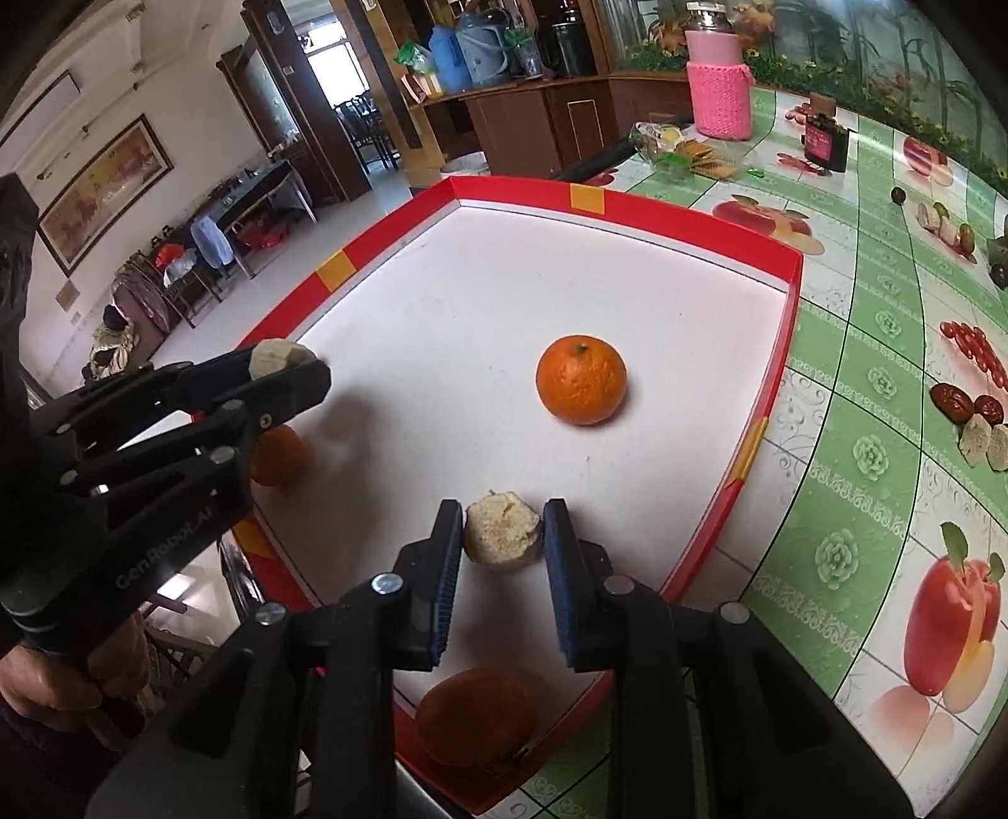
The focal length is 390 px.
**Suppose a robot must pull the pale fruit chunk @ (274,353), not push it, so it ends up further off-centre in the image. Which side of the pale fruit chunk should the gripper hold, left or right?**
Left

**Moving the pale fruit chunk and the brown round fruit @ (474,717) only sideways so that one eclipses the other as seen from the camera, which gets eclipsed, the pale fruit chunk or the brown round fruit @ (474,717)?**
The pale fruit chunk

**Reading this image like a line of Arabic text, which would you reach first, the brown round fruit @ (474,717) or the pale fruit chunk?**
The brown round fruit

**Suppose the photo is turned upside down. Does the orange @ (579,373) end up nearer the bottom than the brown round fruit @ (474,717)?**
Yes

**Suppose a person claims the brown round fruit @ (474,717) is farther from the lens than the pale fruit chunk. Is that person wrong or right?**
Wrong

